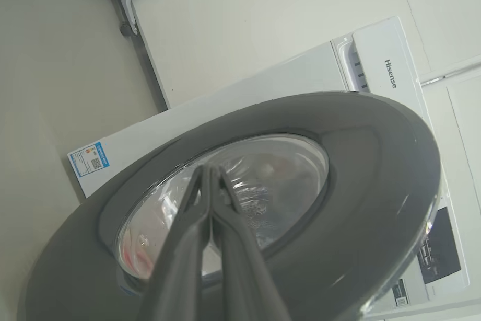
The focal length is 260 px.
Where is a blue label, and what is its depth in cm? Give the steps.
Pixel: (90, 159)
Edges: (83, 147), (93, 171)
Size in the image = √((93 − 83)² + (171 − 147)²) = 26 px
Physical size ≈ 6.4 cm
Distance from the camera = focal length × physical size ÷ size in the image = 260 × 6.4 ÷ 26 = 64.0 cm
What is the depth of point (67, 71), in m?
0.69
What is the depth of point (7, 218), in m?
0.47
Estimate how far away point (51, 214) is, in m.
0.56
